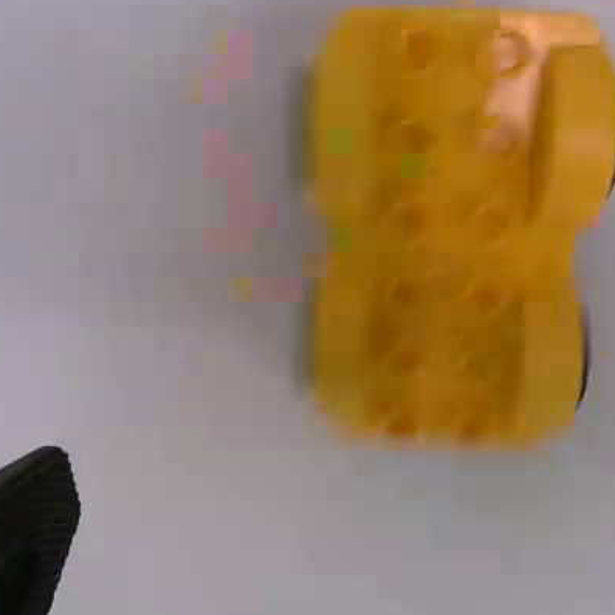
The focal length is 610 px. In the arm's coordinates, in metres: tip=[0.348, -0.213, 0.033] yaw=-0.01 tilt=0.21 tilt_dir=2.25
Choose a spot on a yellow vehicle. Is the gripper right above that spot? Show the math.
Yellow vehicle: at (445, 237)
Where the gripper would land: (388, 380)
Offset right in the picture ≈ 0.011 m
Offset up in the picture ≈ 0.030 m
Picture right, in the arm's axes = (cos(yaw), sin(yaw)) = (cos(-0.01), sin(-0.01)) = (1.000, -0.010)
Picture up, in the arm's axes = (-sin(yaw), cos(yaw)) = (0.010, 1.000)
Move = offset right × picture right + offset up × picture up = 0.011 × (1.000, -0.010) + 0.030 × (0.010, 1.000) = (0.011, 0.030) m
New position = tip + move = (0.348, -0.213) + (0.011, 0.030) = (0.359, -0.183) m
Length of the move = √(0.011² + 0.030²) = 0.032 m
Lined up (within 0.02 m)? 0.032 ≥ 0.02, so no
